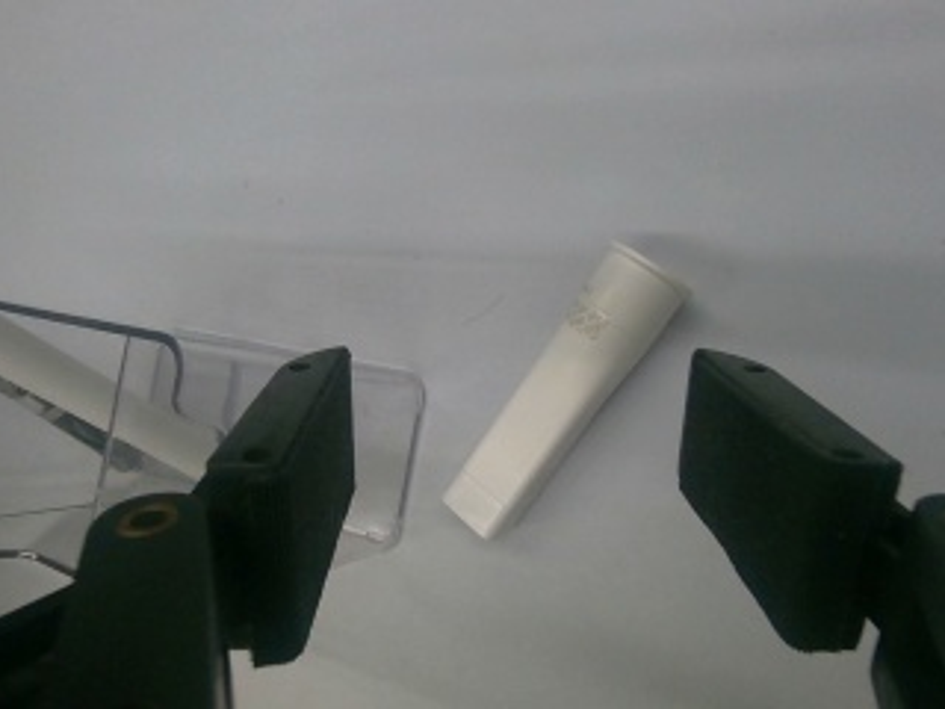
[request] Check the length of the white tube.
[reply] Roughly 3.4 inches
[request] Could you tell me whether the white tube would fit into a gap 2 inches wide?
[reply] Yes
